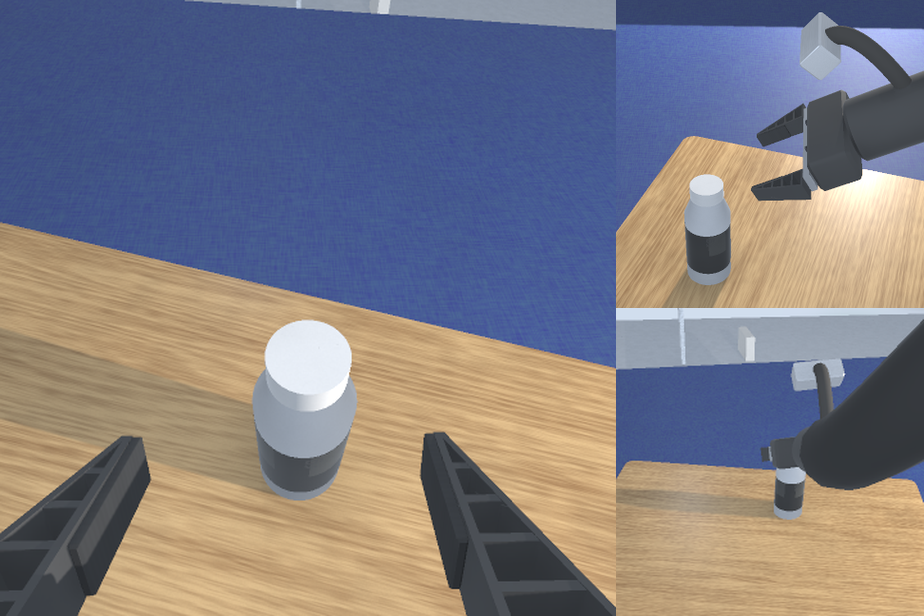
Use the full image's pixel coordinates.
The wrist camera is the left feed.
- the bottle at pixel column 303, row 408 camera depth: 15.3 centimetres
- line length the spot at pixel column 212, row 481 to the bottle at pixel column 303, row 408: 10.4 centimetres
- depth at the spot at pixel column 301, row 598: 19.8 centimetres
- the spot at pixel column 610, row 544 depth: 21.4 centimetres
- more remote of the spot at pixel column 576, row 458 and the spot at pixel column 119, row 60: The spot at pixel column 119, row 60
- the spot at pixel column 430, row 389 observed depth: 26.4 centimetres
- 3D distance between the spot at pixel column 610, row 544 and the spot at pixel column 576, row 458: 4.3 centimetres
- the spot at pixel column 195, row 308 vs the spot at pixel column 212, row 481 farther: The spot at pixel column 195, row 308
